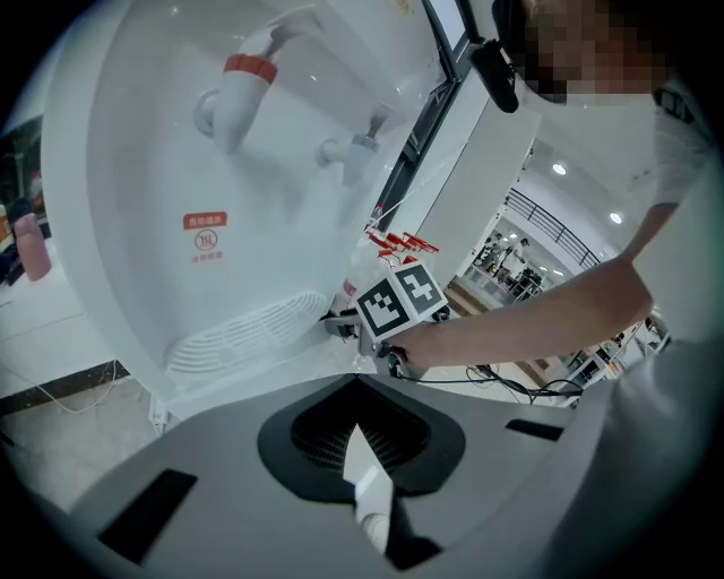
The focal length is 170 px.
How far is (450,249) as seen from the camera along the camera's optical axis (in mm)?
1178

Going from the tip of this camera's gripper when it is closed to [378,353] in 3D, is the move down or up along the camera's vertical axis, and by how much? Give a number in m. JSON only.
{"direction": "down", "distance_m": 0.036}

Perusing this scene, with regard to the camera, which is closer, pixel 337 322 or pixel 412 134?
pixel 337 322

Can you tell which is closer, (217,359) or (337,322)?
(217,359)

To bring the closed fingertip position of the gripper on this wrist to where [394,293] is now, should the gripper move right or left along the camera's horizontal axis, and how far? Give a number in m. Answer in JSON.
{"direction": "right", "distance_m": 0.028}

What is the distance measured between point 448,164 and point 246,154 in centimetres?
146.9

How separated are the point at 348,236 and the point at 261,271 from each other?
123mm

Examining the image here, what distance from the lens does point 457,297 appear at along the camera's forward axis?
1927mm

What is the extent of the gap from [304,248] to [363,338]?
0.148 meters

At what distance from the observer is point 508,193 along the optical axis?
92.1 centimetres

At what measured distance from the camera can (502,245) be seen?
4.750 metres

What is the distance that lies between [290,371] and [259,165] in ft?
1.802

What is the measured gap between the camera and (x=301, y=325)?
0.223m

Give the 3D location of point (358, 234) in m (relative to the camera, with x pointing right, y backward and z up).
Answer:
(-0.003, -0.241, 0.080)

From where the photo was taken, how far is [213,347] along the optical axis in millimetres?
140

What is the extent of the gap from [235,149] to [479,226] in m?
1.377

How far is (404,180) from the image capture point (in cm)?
123.2

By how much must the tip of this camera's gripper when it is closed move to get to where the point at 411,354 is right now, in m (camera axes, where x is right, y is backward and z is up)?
(0.059, -0.102, -0.031)

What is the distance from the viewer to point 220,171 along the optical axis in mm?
85

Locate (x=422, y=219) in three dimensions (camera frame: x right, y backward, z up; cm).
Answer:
(48.5, -123.5, 54.6)

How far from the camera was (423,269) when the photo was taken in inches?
7.76

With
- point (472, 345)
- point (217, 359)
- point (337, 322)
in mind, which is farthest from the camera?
point (337, 322)

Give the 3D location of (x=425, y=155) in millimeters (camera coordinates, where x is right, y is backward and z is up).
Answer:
(521, -1103, 1069)

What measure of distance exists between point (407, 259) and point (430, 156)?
1.180m

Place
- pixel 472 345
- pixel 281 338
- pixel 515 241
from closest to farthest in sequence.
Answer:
pixel 472 345, pixel 281 338, pixel 515 241

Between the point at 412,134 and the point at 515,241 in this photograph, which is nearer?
the point at 412,134

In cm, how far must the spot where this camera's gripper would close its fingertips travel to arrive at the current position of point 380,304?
9.0
